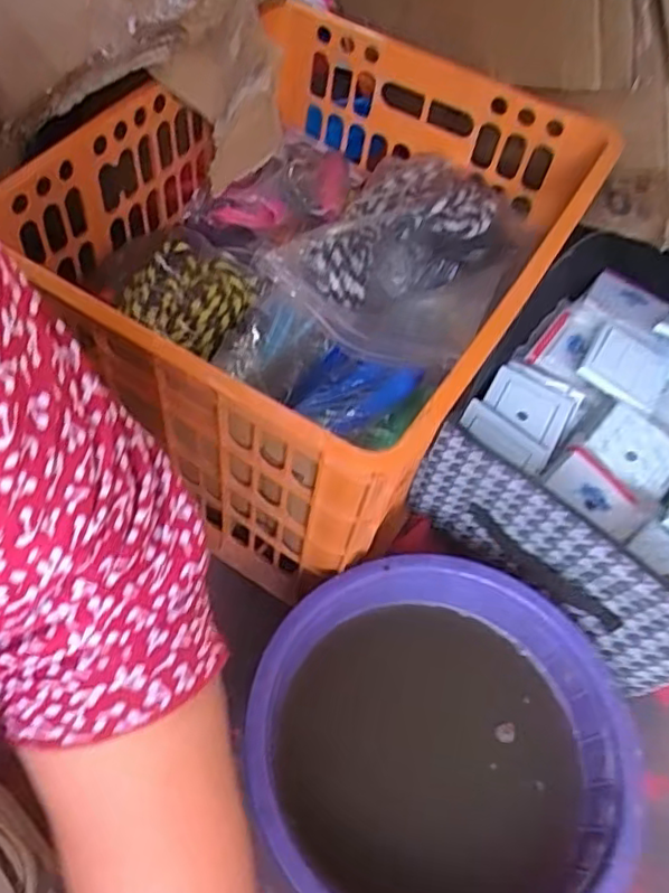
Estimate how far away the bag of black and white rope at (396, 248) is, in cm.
69.0
